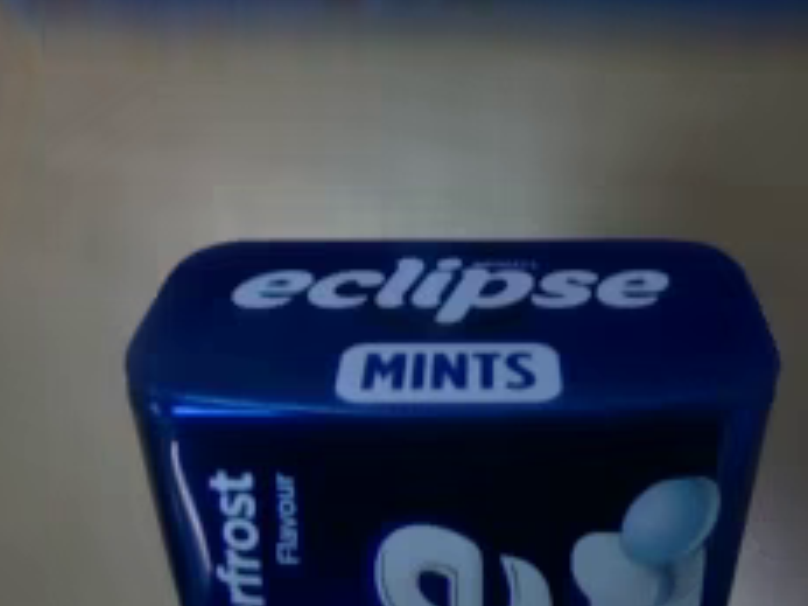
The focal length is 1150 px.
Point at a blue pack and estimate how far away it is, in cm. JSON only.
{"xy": [449, 418], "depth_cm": 5.9}
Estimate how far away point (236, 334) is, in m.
0.06
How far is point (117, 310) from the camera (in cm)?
30.3
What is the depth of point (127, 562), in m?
0.30
